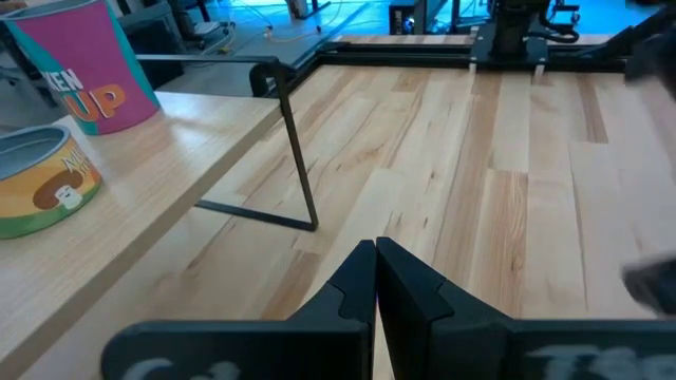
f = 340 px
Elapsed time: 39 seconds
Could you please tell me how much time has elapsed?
39 seconds.
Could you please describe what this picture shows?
A black gripper is over a light wooden tabletop, with two colourful cans standing on a raised wooden shelf at the left and dark equipment in the background.
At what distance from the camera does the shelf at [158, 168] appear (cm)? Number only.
21.4
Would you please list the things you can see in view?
Two colourful cans, a wooden shelf with a black metal support, a wooden tabletop, a black gripper and some dark equipment.
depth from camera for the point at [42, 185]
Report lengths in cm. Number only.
17.4
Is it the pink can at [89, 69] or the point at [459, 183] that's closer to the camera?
pink can at [89, 69]
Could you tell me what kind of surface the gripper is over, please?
A light wooden tabletop.
